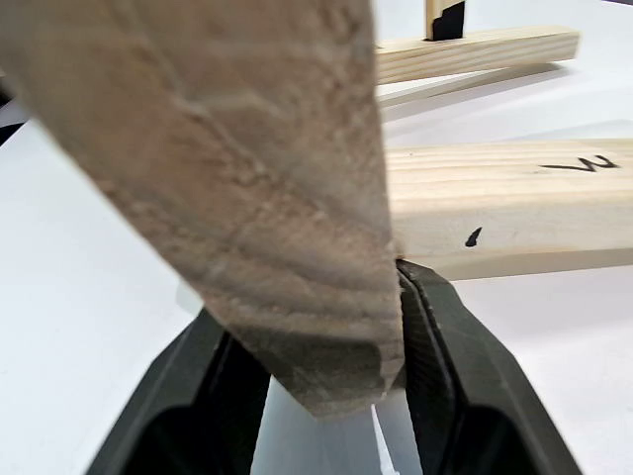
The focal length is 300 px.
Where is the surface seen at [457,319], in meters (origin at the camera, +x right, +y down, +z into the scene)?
(0.027, 0.014, 0.062)

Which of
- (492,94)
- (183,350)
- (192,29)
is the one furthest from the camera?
(492,94)

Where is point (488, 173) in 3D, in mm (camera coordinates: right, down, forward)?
(51, -25, 95)

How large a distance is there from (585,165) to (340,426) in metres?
0.108

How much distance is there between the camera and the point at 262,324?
60 millimetres

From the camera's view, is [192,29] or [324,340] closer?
[192,29]

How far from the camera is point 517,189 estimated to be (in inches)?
3.55

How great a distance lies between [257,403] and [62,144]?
2.32 inches

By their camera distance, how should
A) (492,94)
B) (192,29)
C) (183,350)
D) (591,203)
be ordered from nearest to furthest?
(192,29) → (183,350) → (591,203) → (492,94)

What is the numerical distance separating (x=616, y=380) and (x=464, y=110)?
0.176 m

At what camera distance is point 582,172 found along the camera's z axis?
3.52 inches

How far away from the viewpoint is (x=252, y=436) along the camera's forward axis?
0.066 m

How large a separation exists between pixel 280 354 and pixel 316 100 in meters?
0.049

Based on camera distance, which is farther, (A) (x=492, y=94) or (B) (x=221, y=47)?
(A) (x=492, y=94)

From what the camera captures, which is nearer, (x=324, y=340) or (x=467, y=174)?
(x=324, y=340)

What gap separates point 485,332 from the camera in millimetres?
62

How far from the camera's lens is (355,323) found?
61mm

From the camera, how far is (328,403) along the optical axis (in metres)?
0.078

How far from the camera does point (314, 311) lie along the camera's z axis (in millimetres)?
60

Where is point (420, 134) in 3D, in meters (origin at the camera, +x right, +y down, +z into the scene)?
(0.058, -0.073, 0.186)

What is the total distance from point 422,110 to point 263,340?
7.98 inches

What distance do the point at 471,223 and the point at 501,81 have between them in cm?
19.8

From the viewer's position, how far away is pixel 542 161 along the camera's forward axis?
0.094m
